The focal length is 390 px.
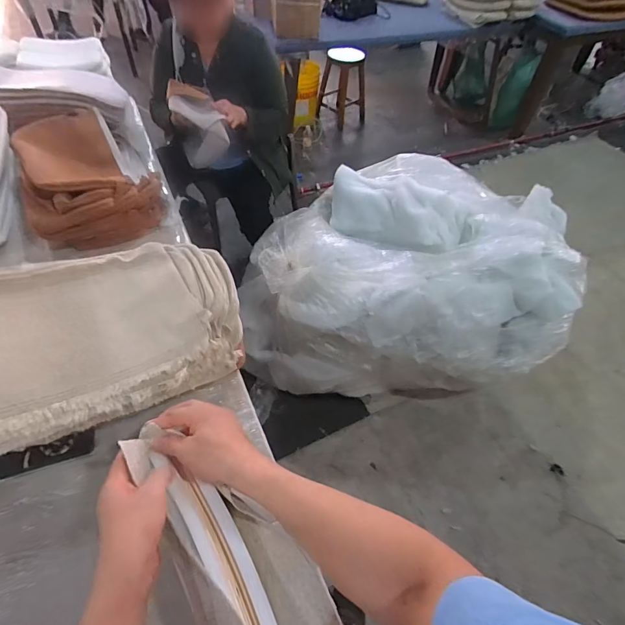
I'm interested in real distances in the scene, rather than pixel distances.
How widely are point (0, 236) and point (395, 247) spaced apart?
118.2 cm

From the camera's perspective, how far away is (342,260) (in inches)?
49.81

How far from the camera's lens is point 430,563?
1.242ft

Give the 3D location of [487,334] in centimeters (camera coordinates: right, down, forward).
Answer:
(56.7, 7.0, 128.1)

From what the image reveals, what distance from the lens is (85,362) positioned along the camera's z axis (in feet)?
2.097

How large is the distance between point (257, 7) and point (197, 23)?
1.240 m

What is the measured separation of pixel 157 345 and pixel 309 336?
2.310 ft

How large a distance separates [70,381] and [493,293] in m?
1.175

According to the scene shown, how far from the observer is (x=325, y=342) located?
4.280 ft

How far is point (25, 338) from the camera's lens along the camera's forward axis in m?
0.641

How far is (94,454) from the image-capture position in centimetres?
70.7

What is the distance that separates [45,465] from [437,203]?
1299 millimetres

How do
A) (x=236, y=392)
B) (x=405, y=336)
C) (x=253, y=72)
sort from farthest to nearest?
(x=253, y=72)
(x=405, y=336)
(x=236, y=392)

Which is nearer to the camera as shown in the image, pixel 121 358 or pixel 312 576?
pixel 312 576

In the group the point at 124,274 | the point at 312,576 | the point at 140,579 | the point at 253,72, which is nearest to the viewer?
the point at 140,579

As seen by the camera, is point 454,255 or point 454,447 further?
point 454,447

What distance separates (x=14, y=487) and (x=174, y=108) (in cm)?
112.7

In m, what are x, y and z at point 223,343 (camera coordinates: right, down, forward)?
(-0.153, 0.053, 0.678)

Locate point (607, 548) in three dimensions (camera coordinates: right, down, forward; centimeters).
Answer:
(95.5, 76.2, 127.7)

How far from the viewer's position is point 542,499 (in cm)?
136.5

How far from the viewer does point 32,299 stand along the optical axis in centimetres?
67.8

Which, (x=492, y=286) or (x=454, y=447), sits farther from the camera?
(x=454, y=447)

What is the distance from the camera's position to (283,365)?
5.003 feet
